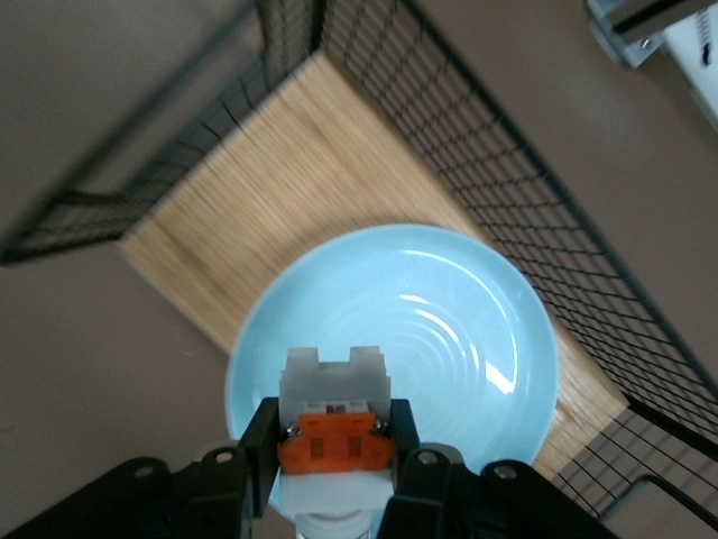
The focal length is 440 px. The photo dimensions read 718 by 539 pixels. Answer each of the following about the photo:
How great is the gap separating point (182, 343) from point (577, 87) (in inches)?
17.17

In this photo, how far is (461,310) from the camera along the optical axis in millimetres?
253

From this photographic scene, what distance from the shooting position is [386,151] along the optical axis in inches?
9.37

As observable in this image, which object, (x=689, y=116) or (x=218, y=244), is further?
(x=689, y=116)

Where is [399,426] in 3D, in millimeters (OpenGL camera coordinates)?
(12, -49, -139)

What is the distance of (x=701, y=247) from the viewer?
0.449 metres

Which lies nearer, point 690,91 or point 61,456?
point 61,456

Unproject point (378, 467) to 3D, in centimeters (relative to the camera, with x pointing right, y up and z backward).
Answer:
(0.5, -6.2, -14.0)

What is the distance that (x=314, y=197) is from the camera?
9.30 inches

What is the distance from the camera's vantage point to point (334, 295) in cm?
24.2

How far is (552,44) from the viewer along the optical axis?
39.6cm

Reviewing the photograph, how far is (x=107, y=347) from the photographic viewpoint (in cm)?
38.4

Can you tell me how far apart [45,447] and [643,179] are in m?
0.621

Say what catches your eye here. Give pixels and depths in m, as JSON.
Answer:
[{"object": "plate", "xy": [449, 337], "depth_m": 0.257}, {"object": "button", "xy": [336, 434], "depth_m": 0.139}]

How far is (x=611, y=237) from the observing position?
0.434 m

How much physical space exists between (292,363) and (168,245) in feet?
0.388

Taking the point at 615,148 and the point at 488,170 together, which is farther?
the point at 615,148

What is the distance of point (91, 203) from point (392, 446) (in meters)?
0.142
